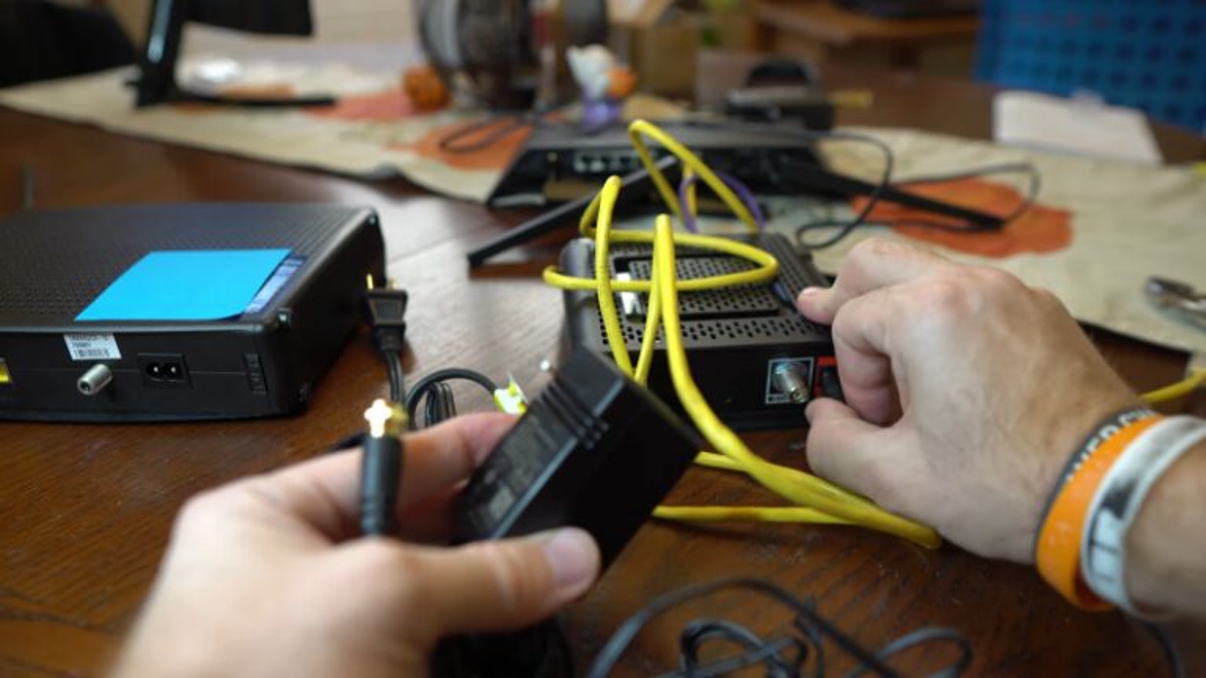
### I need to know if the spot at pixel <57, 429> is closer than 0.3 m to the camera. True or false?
false

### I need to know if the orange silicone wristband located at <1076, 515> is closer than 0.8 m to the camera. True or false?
true

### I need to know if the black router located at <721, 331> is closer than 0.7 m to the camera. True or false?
true

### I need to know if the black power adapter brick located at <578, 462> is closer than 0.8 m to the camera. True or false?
true

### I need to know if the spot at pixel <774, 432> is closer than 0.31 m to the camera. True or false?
false

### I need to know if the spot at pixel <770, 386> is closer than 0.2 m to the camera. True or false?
false

